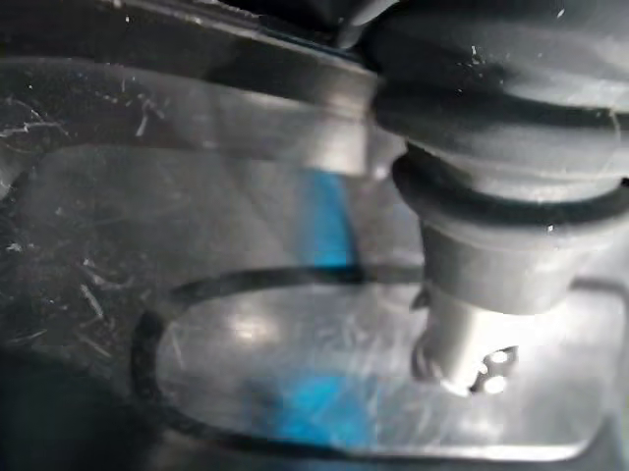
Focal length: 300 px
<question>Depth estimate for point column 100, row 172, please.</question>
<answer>I'd estimate 10.0 centimetres.</answer>
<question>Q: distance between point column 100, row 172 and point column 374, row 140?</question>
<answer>Best guess: 9.6 centimetres.</answer>
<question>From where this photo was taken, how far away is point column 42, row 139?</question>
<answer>Its depth is about 9.3 centimetres.</answer>
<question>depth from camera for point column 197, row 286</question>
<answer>12.0 centimetres, roughly.</answer>
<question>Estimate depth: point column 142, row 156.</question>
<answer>About 10.0 centimetres from the camera.</answer>
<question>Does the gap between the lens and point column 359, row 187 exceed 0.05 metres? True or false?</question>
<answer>true</answer>
